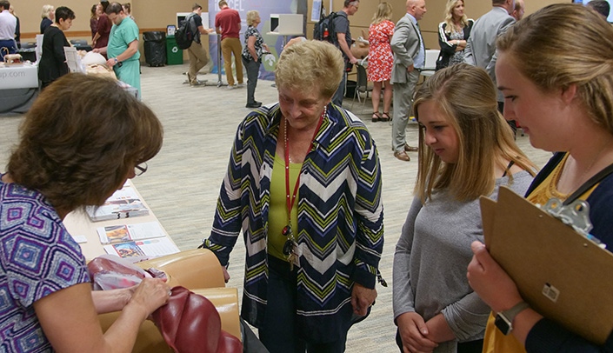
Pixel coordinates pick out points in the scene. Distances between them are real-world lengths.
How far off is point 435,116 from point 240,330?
83 cm

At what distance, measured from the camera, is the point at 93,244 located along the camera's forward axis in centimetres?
249

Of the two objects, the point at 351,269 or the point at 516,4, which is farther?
the point at 516,4

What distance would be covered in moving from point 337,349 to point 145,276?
0.83 m

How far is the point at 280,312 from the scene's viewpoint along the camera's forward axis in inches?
80.8

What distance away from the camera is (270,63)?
510 inches

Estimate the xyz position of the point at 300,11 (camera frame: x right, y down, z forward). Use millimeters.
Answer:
(-126, -3423, 12156)

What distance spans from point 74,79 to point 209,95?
10.2m

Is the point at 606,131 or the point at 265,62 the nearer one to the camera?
the point at 606,131

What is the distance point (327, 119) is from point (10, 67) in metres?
8.30

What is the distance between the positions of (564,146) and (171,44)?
16351mm

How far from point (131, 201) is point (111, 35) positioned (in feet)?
17.5

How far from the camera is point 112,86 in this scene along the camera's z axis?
1253 mm

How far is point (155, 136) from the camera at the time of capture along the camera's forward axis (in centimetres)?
128

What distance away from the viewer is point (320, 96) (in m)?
1.91

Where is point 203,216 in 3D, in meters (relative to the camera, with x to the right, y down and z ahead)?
(-0.86, 0.34, 4.87)

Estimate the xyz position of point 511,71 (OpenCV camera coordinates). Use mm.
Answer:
(413, -211, 1177)

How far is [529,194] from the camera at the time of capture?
136 centimetres

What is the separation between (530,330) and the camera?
1.09m

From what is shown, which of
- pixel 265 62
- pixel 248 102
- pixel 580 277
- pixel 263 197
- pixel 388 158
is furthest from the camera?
pixel 265 62

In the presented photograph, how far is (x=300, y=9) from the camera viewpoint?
1216 cm

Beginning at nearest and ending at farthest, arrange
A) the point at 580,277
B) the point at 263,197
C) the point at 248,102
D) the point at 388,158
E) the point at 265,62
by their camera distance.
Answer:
1. the point at 580,277
2. the point at 263,197
3. the point at 388,158
4. the point at 248,102
5. the point at 265,62

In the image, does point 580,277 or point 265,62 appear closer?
point 580,277
